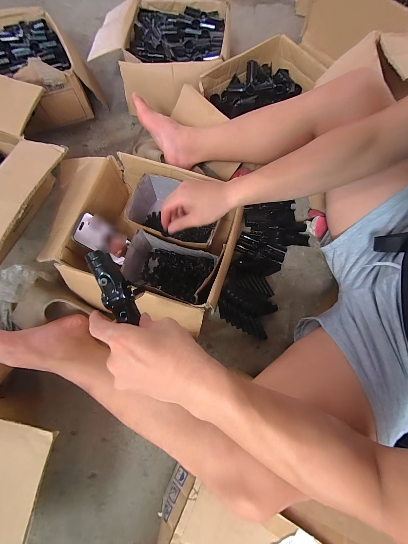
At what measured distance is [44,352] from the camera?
0.385 m

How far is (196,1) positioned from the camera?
0.722 m

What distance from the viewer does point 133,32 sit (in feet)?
2.233

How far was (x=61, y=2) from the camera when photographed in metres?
0.958

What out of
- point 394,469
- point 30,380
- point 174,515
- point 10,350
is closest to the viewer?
point 394,469

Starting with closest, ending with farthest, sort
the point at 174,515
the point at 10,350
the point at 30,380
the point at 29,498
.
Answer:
the point at 29,498 → the point at 174,515 → the point at 10,350 → the point at 30,380

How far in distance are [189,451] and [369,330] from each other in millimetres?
346

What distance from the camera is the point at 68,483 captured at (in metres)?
0.410

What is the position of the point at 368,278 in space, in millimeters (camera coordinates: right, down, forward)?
(316, 12, 415)

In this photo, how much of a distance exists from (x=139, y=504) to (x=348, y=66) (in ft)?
3.344

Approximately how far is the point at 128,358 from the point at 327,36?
903 millimetres

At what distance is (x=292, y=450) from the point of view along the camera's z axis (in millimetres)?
206

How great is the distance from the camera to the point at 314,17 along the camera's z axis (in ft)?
1.933

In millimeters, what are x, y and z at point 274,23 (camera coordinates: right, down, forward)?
(313, -1096, 952)

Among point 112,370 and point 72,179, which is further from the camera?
point 72,179

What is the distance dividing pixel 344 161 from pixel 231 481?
462 mm

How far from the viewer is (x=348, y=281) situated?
1.457ft

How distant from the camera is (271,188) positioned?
14.12 inches

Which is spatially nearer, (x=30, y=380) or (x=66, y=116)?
(x=30, y=380)

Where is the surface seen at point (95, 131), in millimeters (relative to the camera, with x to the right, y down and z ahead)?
(-352, -456, 700)

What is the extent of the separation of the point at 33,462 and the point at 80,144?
2.590 feet

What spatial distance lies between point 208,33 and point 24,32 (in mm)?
581

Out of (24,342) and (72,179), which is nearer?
(24,342)
